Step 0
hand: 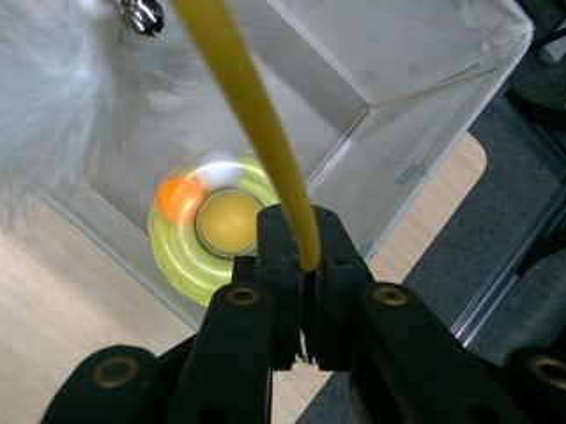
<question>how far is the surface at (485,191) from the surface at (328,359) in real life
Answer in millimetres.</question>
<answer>1320</answer>
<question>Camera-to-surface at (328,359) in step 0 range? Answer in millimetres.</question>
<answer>84</answer>
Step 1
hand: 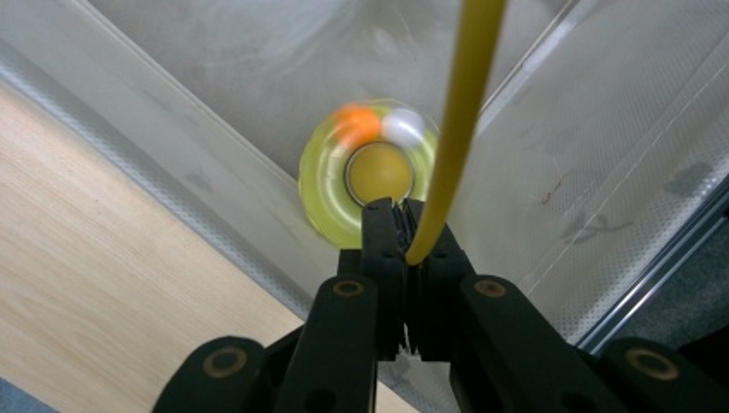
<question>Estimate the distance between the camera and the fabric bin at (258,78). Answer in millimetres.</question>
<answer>269</answer>
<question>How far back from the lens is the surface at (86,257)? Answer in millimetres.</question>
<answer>283</answer>
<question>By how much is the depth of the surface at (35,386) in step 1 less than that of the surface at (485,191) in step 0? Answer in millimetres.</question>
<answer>946</answer>
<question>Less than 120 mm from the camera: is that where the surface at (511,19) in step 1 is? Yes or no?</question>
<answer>No</answer>
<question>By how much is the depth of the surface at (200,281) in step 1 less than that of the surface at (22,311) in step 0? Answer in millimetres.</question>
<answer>57</answer>
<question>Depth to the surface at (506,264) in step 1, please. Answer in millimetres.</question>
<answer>147</answer>
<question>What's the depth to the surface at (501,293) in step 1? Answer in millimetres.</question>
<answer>72</answer>
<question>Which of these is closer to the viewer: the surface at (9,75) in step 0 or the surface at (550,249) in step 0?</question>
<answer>surface at (9,75) in step 0</answer>
